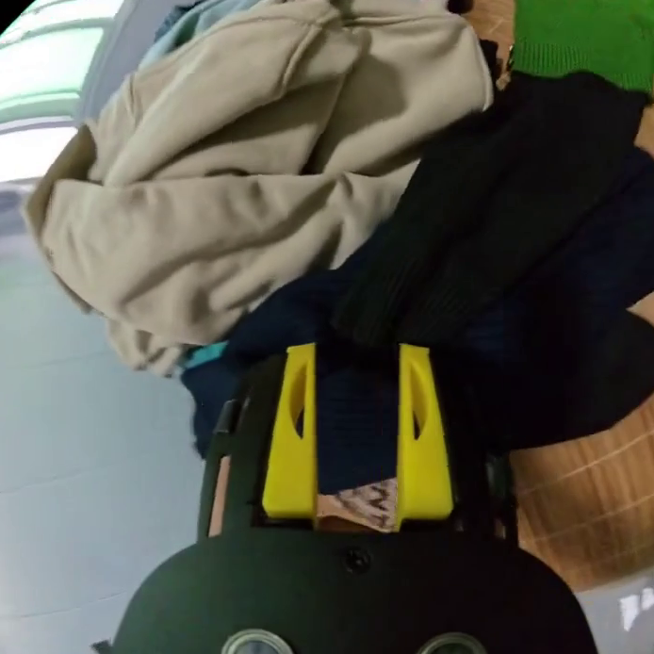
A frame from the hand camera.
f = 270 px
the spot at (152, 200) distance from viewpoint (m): 0.16
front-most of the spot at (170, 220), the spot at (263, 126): spot at (263, 126)
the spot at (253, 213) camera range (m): 0.19
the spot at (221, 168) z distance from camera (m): 0.16
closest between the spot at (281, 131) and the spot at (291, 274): spot at (281, 131)
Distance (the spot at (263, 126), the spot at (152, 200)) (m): 0.09
